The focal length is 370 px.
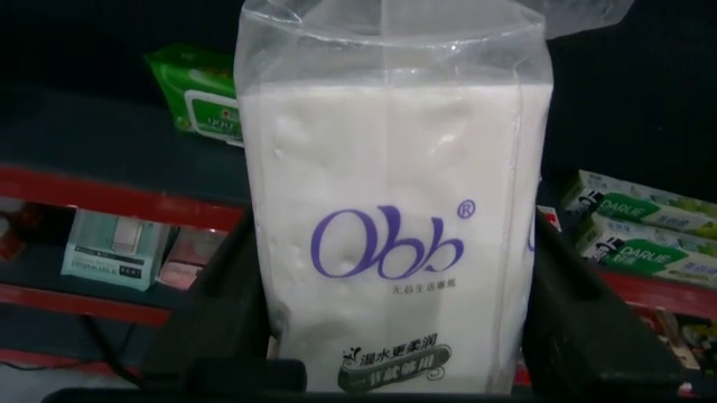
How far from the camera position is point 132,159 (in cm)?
45.6

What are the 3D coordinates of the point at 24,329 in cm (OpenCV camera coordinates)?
(-89.1, 34.7, 100.1)

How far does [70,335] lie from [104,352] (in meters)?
0.103

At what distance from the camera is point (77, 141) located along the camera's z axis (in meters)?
0.462

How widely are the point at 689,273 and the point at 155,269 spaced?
89.3 centimetres

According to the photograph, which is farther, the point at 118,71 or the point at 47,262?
the point at 47,262

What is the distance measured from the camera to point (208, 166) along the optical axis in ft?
1.540

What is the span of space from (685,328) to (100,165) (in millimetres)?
1301

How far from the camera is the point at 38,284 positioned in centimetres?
74.1

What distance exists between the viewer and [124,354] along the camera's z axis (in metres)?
1.026

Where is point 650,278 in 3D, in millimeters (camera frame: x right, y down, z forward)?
(384, 100, 479)

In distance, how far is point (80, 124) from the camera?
1.575ft

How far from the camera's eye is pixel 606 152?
0.538m

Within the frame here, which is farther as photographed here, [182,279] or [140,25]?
[182,279]

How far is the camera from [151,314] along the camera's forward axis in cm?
75.6

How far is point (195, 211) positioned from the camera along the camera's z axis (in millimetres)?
443

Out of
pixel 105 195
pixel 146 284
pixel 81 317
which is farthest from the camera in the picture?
pixel 81 317

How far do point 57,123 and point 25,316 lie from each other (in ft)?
2.812

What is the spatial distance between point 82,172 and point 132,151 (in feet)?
0.192

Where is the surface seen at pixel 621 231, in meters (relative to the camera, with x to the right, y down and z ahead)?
(0.320, 0.036, 0.443)

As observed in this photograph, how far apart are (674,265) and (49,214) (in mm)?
1145

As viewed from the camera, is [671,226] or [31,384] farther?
[31,384]

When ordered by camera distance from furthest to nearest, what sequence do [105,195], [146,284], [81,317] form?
[81,317] → [146,284] → [105,195]
